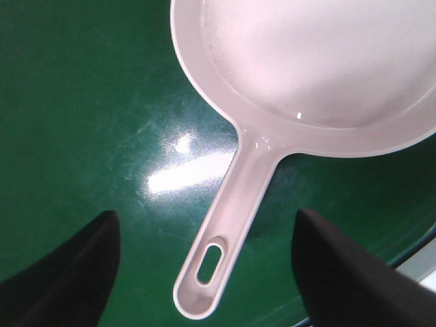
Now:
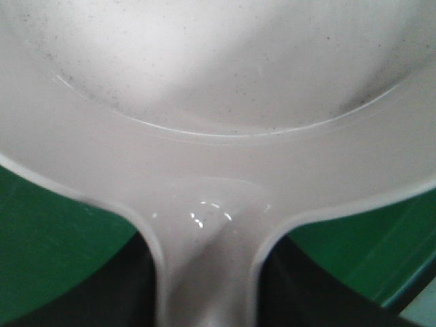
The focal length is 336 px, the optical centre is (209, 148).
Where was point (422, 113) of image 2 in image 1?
[406, 131]
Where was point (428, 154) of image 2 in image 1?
[403, 145]
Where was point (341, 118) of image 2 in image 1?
[365, 132]
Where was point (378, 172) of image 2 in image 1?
[376, 150]
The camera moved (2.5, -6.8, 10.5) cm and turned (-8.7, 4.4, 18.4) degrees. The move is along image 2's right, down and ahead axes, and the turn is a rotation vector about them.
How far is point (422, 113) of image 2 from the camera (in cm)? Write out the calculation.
Same point in image 1: (406, 131)
Lens distortion: small
Corrected for the turn = (406, 131) rotated by (8.7, -4.4, -18.4) degrees = (356, 24)
Disparity in y = 24 - 113 = -89 px
Pixels from centre = 24 - 148 = -124 px
Depth = (focal length · move down - pixels from centre · move ahead) / disparity = (336 · (-6.8) - (-124) · 10.5) / (-89) = (-2284.8 - (-1302)) / (-89) = -982.8 / (-89) = 11.0 cm
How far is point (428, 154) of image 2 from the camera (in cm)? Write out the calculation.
Same point in image 1: (403, 145)
Lens distortion: small
Corrected for the turn = (403, 145) rotated by (8.7, -4.4, -18.4) degrees = (356, 39)
Disparity in y = 39 - 154 = -115 px
Pixels from centre = 39 - 148 = -109 px
Depth = (focal length · move down - pixels from centre · move ahead) / disparity = (336 · (-6.8) - (-109) · 10.5) / (-115) = (-2284.8 - (-1144.5)) / (-115) = -1140.3 / (-115) = 9.9 cm
